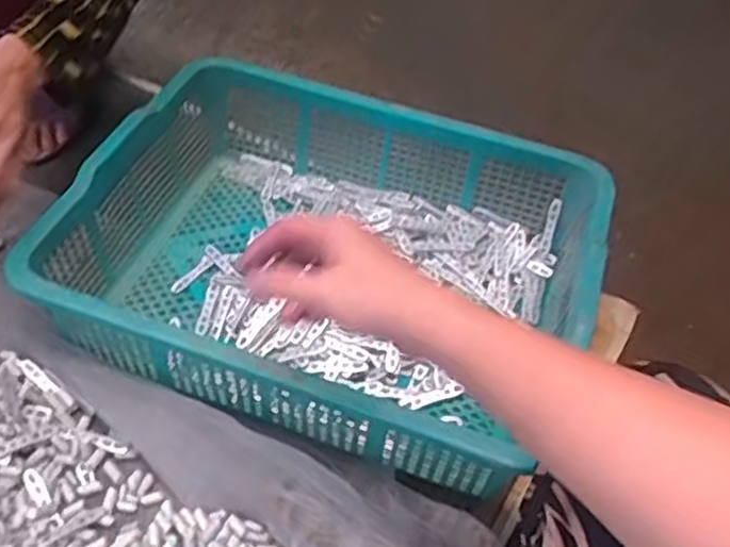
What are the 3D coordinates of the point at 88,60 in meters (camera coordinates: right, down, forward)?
(-0.255, -0.198, 0.683)

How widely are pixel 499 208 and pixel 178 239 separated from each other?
362 millimetres

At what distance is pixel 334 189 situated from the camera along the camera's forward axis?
876mm

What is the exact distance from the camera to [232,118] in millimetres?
896

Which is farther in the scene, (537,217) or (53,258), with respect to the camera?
(537,217)

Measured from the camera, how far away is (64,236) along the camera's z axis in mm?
675

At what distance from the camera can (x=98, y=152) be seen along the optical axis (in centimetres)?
70.5

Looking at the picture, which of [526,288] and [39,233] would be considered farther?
[526,288]

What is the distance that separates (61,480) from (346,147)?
46.5cm

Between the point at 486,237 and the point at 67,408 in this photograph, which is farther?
the point at 486,237

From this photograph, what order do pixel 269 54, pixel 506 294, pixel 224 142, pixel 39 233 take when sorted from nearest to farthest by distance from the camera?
pixel 39 233, pixel 506 294, pixel 224 142, pixel 269 54

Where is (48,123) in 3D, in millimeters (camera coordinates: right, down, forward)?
(-384, -182, 895)

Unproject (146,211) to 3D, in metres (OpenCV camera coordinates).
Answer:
(-0.237, -0.068, 0.801)

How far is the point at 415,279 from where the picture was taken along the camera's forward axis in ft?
1.304

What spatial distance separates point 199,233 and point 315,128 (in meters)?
0.180

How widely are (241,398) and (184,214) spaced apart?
27.2 cm

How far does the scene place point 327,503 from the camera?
56.4cm

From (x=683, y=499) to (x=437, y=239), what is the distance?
1.613ft

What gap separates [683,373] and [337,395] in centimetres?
24.5

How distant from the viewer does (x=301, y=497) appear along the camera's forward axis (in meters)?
0.571

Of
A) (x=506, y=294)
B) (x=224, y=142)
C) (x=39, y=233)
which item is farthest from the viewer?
(x=224, y=142)

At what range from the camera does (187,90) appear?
2.640 ft

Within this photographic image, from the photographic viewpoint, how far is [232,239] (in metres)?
0.822
